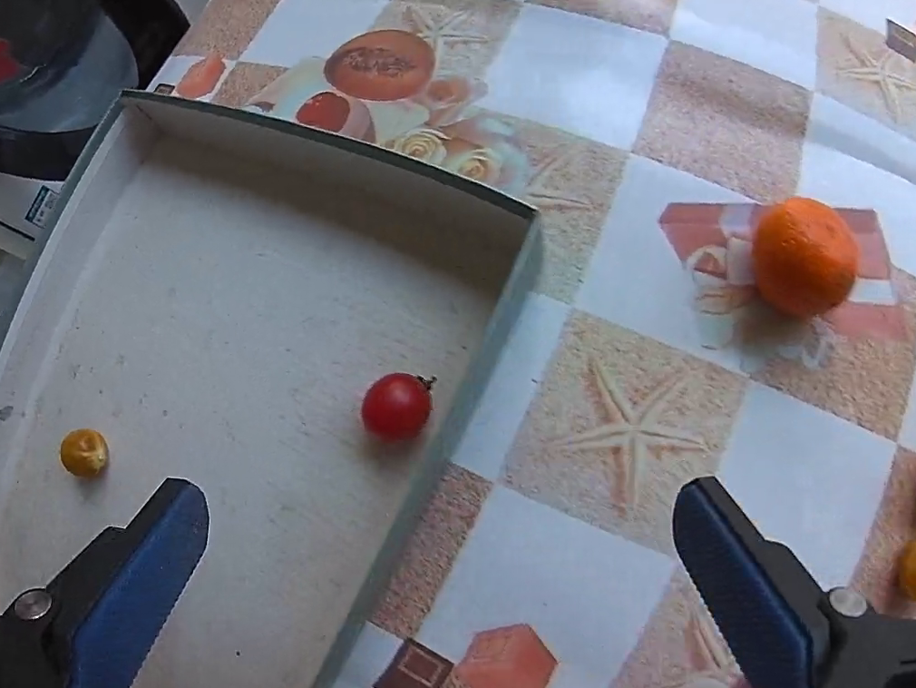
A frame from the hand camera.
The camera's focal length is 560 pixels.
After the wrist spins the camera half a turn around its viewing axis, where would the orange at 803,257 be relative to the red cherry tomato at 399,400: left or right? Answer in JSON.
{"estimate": "left"}
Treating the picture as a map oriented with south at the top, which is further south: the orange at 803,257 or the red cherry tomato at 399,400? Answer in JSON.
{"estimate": "the orange"}
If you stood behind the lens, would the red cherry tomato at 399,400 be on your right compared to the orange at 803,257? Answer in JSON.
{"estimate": "no"}
